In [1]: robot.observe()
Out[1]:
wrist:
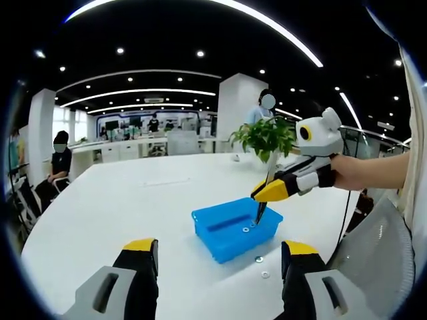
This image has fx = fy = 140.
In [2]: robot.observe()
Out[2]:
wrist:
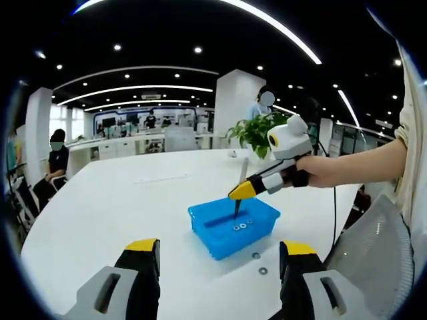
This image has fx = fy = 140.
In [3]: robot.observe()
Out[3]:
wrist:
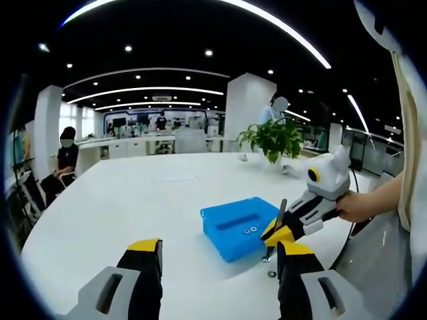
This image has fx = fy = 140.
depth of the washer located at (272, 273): Roughly 191 mm from the viewpoint.
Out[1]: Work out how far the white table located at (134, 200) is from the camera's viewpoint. It's 397 mm away.
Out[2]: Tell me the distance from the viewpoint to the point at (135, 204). Roughly 362 mm.
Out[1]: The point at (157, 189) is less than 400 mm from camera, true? No
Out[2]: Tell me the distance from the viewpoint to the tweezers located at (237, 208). About 263 mm.
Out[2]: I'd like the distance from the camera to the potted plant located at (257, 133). It's roughly 723 mm from the lens.
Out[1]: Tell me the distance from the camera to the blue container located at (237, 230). 311 mm.
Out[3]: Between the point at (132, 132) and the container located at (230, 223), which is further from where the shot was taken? It would be the point at (132, 132).
